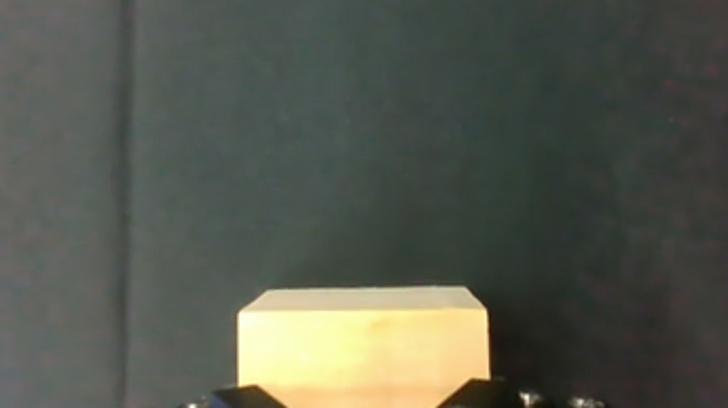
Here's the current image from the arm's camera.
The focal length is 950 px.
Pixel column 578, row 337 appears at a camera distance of 11.4 in.
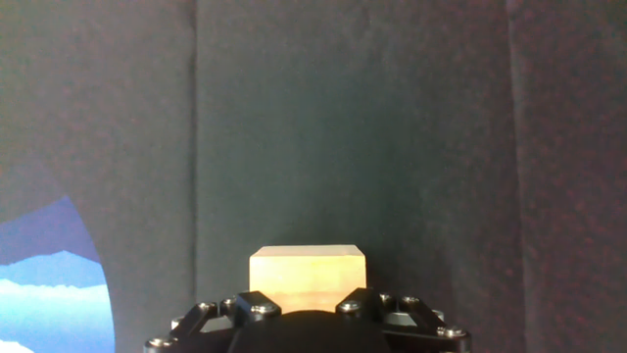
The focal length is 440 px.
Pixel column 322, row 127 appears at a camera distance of 11.8 in.
